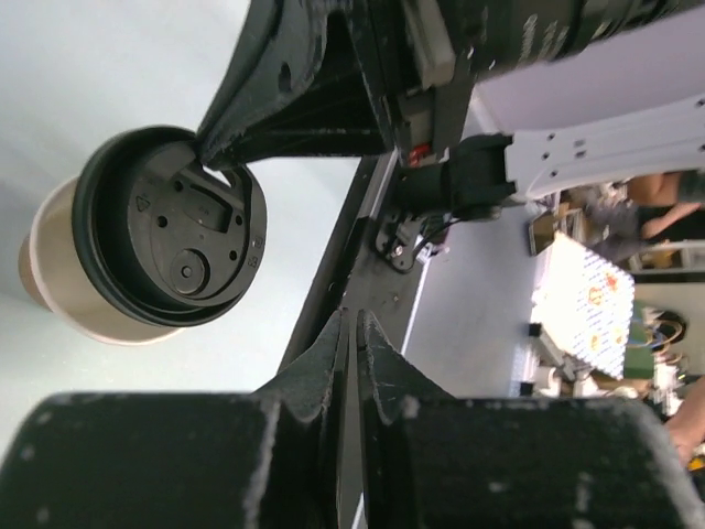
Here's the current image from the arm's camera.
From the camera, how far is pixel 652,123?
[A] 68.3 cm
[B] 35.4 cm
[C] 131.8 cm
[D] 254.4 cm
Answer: [B] 35.4 cm
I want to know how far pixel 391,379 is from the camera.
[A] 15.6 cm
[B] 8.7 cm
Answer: [B] 8.7 cm
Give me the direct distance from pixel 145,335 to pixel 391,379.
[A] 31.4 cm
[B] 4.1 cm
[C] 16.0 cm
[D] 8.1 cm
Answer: [C] 16.0 cm
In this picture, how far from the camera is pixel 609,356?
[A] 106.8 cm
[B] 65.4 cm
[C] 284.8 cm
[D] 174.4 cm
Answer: [A] 106.8 cm
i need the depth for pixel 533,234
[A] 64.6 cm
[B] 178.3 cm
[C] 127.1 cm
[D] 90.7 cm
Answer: [D] 90.7 cm
